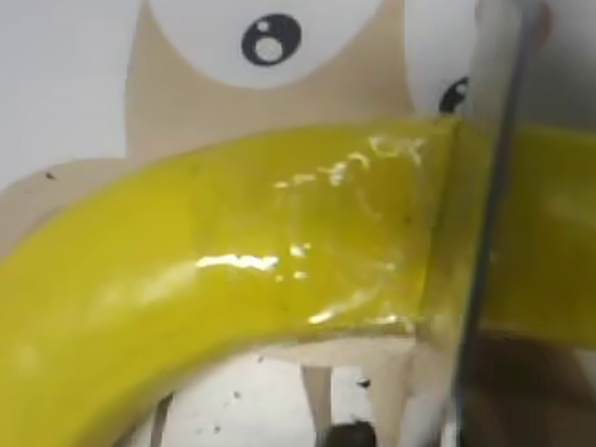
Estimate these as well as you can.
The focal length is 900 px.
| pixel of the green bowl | no green bowl in view |
| can see the banana | yes |
